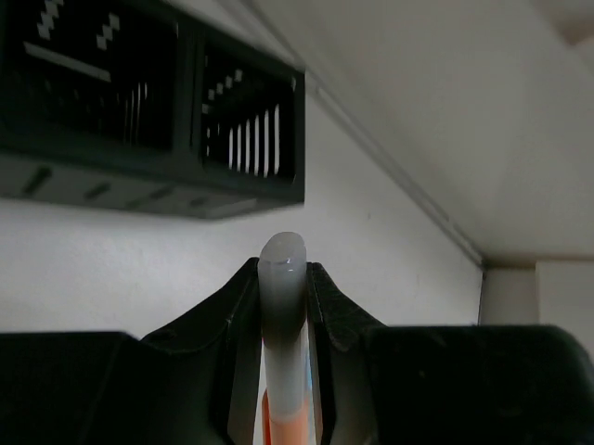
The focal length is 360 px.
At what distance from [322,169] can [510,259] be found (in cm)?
56.8

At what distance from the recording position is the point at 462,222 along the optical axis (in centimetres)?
72.5

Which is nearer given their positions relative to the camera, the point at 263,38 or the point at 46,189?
the point at 46,189

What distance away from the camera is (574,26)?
33.8 centimetres

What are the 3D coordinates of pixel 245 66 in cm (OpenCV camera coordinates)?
(-3.7, -10.9, 24.5)

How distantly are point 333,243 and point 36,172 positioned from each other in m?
0.349

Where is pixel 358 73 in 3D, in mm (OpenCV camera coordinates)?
(77, -202, 473)

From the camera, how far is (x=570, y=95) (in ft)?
1.296

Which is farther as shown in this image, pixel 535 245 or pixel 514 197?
pixel 535 245

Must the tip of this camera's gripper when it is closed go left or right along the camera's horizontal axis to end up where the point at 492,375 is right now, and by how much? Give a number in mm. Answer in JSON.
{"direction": "right", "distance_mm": 23}

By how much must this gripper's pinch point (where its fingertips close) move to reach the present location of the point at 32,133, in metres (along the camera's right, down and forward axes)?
(-0.111, -0.058, 0.007)

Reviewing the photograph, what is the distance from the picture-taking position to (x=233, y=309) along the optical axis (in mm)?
93

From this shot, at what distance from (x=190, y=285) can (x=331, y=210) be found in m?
0.216

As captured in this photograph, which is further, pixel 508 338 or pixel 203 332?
pixel 203 332

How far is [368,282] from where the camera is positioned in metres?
0.517

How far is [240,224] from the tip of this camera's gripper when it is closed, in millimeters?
237

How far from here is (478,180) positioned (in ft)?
1.926

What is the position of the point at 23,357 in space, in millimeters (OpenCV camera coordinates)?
(-25, 12, 32)

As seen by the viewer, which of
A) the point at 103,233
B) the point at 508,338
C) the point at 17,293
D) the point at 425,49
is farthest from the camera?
the point at 425,49

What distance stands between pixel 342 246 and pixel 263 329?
36.3 cm

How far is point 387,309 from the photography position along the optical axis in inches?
21.38

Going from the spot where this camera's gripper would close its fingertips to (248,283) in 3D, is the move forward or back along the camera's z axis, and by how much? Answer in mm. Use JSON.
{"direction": "back", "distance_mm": 35}

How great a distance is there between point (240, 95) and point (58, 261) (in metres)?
0.186

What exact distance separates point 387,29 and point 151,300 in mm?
373

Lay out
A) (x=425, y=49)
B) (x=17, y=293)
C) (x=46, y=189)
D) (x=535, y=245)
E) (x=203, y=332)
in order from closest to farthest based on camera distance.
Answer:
(x=203, y=332), (x=46, y=189), (x=17, y=293), (x=425, y=49), (x=535, y=245)

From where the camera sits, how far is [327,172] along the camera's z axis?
48.1 cm

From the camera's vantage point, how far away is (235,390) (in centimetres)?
9.2
